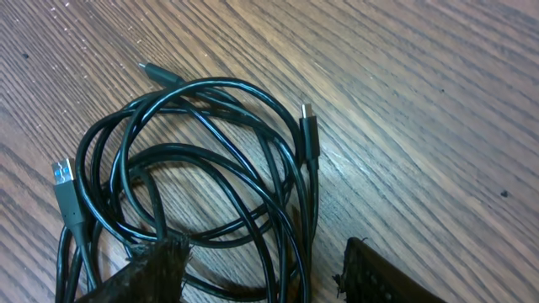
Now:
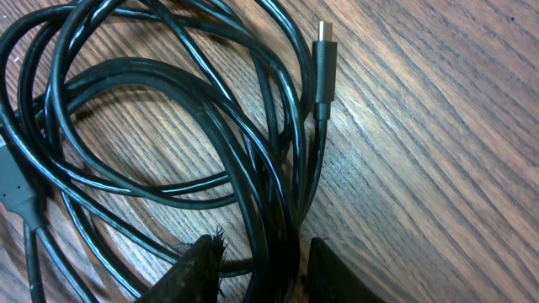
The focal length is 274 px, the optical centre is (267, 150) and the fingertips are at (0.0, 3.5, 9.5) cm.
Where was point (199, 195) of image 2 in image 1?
[228, 236]
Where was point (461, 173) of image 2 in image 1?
[418, 204]
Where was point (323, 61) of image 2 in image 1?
[309, 128]
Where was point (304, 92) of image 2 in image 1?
[297, 150]
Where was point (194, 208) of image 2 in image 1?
[225, 247]
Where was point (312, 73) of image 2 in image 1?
[301, 137]
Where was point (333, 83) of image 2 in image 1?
[317, 142]
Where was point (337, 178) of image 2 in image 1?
[326, 212]
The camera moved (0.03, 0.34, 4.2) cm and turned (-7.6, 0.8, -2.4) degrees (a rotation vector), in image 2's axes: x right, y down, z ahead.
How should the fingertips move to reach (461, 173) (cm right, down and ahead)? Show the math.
Match in image 1: (418, 204)
Lens distortion: small
Corrected for the turn = (418, 204) rotated by (7.6, -0.8, 2.4) degrees = (409, 173)
Shift in x = 409 - 461 = -52 px
Pixels from centre = 409 - 267 = 142 px
Depth = (focal length * move right - pixels from centre * move ahead) / shift = (274 * 0.03 - 142 * 4.2) / (-52) = (8.22 - 596.4) / (-52) = -588.18 / (-52) = 11.3 cm
Right of the camera = (x - centre x) * depth / focal length = (461 - 267) * 11.3 / 274 = 8.0 cm
Down from the camera = (y - centre y) * depth / focal length = (173 - 150) * 11.3 / 274 = 0.9 cm
Offset = (right, down, depth) - fingertips = (8.0, 0.9, 11.3) - (0.0, 3.5, 9.5) = (8.0, -2.6, 1.8) cm
Is that point where the fingertips would close? no
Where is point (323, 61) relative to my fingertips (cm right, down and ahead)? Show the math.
Match in image 1: (309, 128)
Lens distortion: small
Corrected for the turn = (309, 128) rotated by (7.6, -0.8, 2.4) degrees = (308, 93)
Shift in y = 93 - 61 = 32 px
Pixels from centre = 93 - 150 = -57 px
Depth = (focal length * move down - pixels from centre * move ahead) / shift = (274 * 0.34 - (-57) * 4.2) / 32 = (93.16 - (-239.4)) / 32 = 332.56 / 32 = 10.4 cm
Right of the camera = (x - centre x) * depth / focal length = (323 - 267) * 10.4 / 274 = 2.1 cm
Down from the camera = (y - centre y) * depth / focal length = (61 - 150) * 10.4 / 274 = -3.4 cm
Offset = (right, down, depth) - fingertips = (2.1, -3.4, 10.4) - (0.0, 3.5, 9.5) = (2.1, -6.9, 0.9) cm
Is that point where the fingertips would close? no
